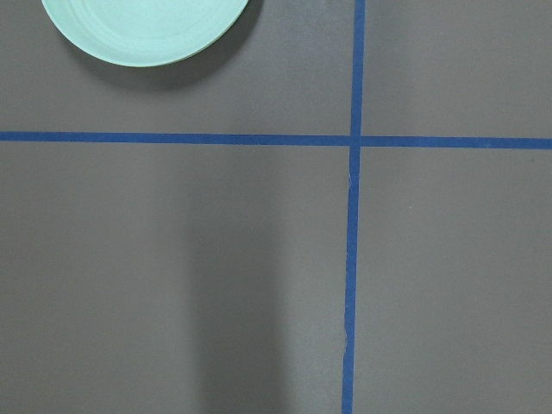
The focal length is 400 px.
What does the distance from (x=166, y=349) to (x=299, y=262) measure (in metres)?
0.163

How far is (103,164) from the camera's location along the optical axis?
16.21 inches

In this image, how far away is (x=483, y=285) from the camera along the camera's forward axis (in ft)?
1.250

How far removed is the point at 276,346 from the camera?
39.7 cm

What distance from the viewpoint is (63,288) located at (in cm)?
41.5

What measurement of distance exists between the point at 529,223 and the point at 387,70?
0.655ft

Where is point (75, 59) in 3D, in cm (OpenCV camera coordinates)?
(-21.0, -15.3, 41.5)

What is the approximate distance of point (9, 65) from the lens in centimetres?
42.1

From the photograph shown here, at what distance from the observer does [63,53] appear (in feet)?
1.364

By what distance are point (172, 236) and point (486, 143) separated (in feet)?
1.056

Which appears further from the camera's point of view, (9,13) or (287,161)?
(9,13)

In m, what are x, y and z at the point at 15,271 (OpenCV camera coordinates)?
(-0.276, 0.069, 0.419)

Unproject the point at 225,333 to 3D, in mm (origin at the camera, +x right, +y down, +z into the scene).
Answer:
(-51, 129, 401)

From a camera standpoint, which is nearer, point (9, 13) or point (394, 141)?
point (394, 141)

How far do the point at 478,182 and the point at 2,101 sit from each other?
0.495 metres

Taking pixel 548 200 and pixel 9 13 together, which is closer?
pixel 548 200

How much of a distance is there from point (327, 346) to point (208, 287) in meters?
0.132

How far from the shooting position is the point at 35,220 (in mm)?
417

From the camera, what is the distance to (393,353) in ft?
1.272

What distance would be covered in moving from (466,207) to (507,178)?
0.047 m

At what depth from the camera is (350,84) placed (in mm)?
391
